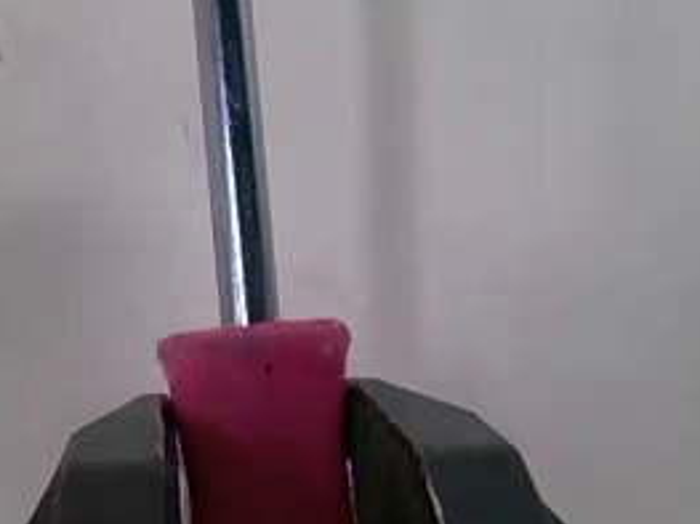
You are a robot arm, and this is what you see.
Q: I wonder if point [115, 480] is further away from the camera than point [373, 121]. Write 1 for yes and 0 for no.
A: 0
Q: Point [360, 272] vs point [256, 235], which is nearer the lens?
A: point [256, 235]
Q: Tell me the distance between point [546, 110] and point [94, 129].
A: around 6.1 centimeters
